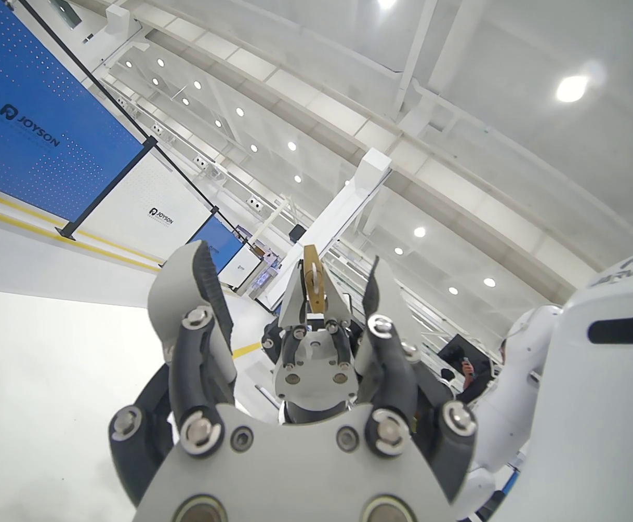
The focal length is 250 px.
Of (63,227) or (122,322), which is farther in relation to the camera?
(63,227)

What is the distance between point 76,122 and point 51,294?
3.930 ft

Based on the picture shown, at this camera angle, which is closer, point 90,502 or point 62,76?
point 90,502

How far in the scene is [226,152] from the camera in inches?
299.24

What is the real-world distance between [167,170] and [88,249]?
104.4cm

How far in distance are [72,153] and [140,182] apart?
63.6 cm

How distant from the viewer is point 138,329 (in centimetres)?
57.5

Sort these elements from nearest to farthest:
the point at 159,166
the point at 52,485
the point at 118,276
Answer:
the point at 52,485 → the point at 118,276 → the point at 159,166

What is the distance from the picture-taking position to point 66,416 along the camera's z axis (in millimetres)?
278

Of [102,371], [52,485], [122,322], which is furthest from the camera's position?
[122,322]

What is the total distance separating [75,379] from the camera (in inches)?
13.10

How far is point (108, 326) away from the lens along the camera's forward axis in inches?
19.31

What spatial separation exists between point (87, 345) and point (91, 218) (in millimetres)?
2362

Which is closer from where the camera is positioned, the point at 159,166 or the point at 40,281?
the point at 40,281

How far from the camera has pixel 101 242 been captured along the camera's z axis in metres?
2.279

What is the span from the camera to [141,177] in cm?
222.2

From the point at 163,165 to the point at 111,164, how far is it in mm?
483

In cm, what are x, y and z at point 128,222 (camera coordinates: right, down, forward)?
(-192.1, -39.6, 240.2)

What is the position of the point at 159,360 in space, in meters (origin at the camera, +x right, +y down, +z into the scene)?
(-0.357, 0.228, 0.535)

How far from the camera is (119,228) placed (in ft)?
7.743

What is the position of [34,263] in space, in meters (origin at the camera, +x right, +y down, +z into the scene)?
(-1.727, 0.010, 1.329)

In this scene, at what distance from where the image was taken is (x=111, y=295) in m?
1.762

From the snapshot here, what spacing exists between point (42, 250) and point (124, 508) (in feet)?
6.854
